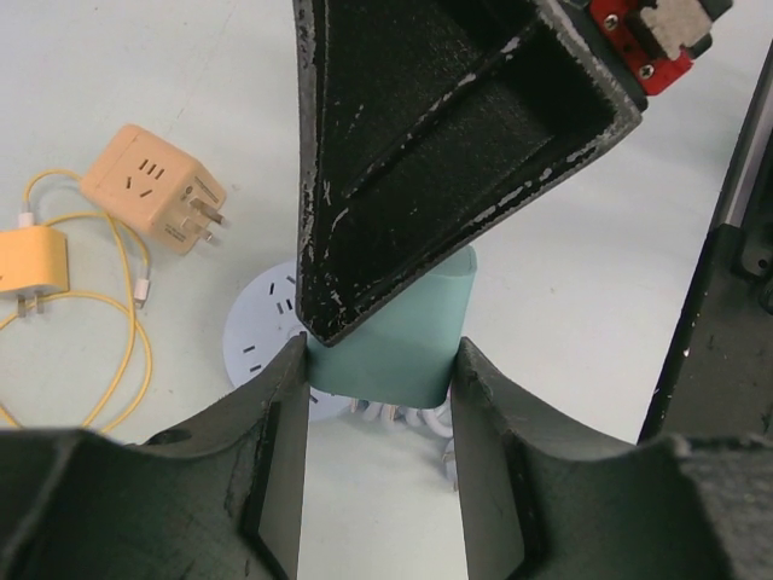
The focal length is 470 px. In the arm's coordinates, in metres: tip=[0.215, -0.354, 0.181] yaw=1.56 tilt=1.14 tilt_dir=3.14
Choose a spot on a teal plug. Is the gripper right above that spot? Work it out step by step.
Teal plug: pixel (395, 361)
Where the gripper would land: (384, 349)
Gap right in the image ≈ 0.003 m
Gap up in the image ≈ -0.006 m
Image right, in the arm's axes = (cos(yaw), sin(yaw)) = (cos(1.56), sin(1.56)) = (0.011, 1.000)
Image up, in the arm's axes = (-sin(yaw), cos(yaw)) = (-1.000, 0.011)
Move = gap right × image right + gap up × image up = 0.003 × (0.011, 1.000) + (-0.006) × (-1.000, 0.011) = (0.006, 0.003) m
Goal = tip + move = (0.215, -0.354) + (0.006, 0.003) = (0.221, -0.351) m
Distance to move = √(0.006² + 0.003²) = 0.007 m
Lined up (within 0.02 m)? 0.007 < 0.02, so yes
